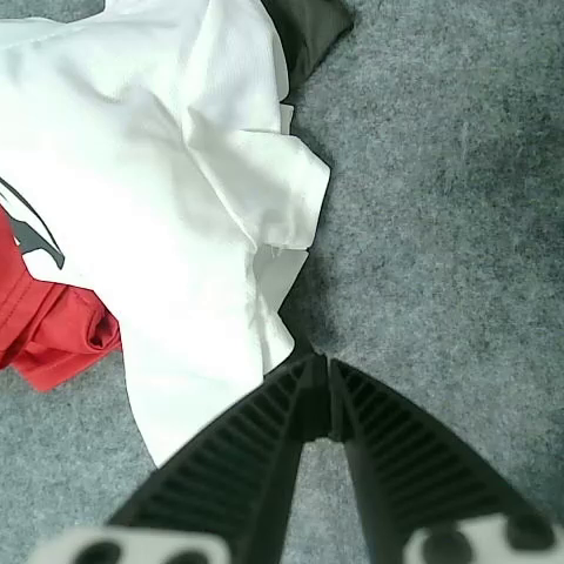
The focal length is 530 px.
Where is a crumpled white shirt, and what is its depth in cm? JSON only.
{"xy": [159, 199], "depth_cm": 21.0}
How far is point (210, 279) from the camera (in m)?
0.21
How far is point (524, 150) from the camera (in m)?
0.26
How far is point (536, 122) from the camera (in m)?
0.26
